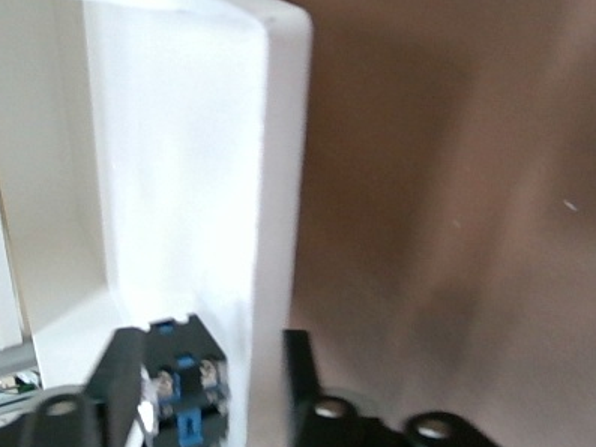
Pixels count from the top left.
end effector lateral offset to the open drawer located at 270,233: Right 1.7 cm
